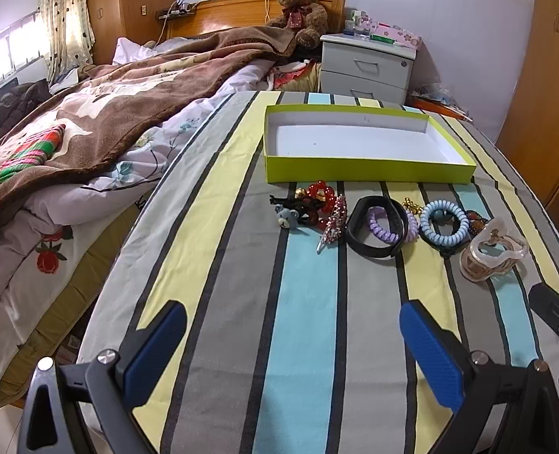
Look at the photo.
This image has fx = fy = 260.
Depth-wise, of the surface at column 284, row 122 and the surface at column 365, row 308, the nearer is the surface at column 365, row 308.
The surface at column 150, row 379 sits 2.7 inches from the camera.
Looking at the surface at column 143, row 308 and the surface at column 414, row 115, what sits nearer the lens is the surface at column 143, row 308.
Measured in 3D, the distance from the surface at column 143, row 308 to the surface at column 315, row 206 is 6.8 inches.
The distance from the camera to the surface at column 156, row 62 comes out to 39.8 inches.
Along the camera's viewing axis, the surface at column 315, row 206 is 9.1 inches out.
